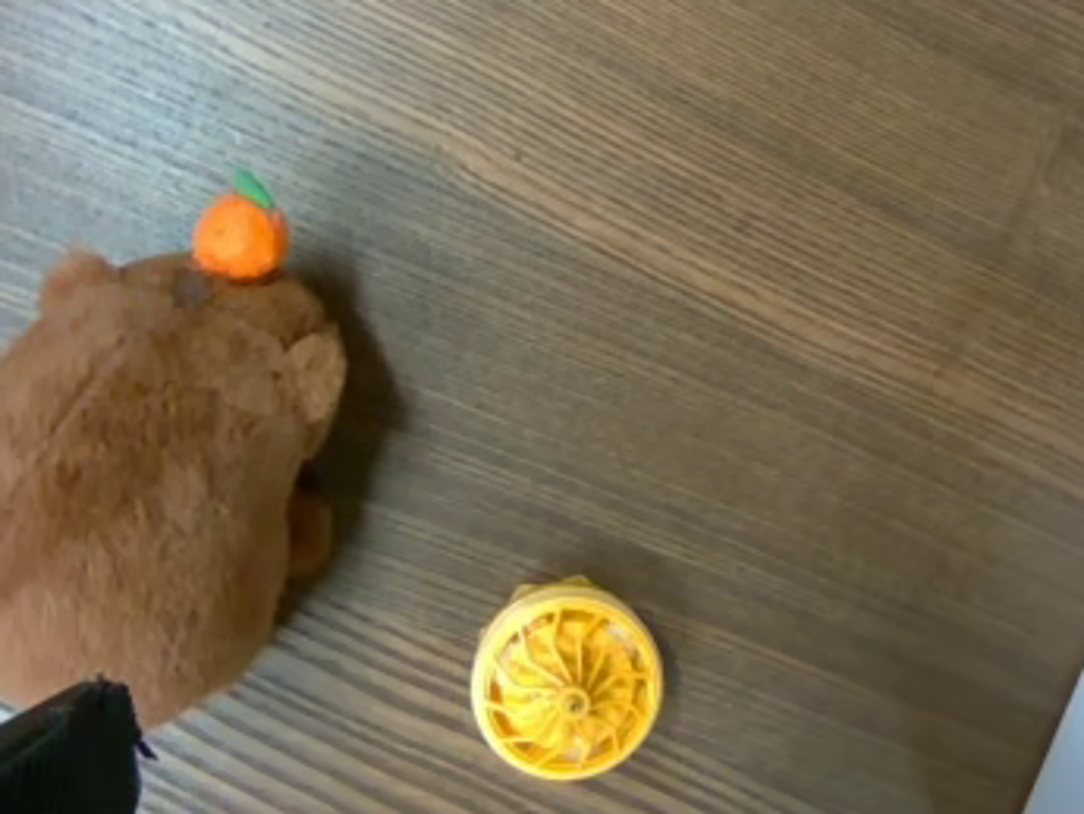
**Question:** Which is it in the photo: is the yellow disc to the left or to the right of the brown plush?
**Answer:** Right.

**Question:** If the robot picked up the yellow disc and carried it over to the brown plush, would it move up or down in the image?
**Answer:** Up.

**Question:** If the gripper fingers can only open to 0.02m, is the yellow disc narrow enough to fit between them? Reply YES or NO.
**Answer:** NO.

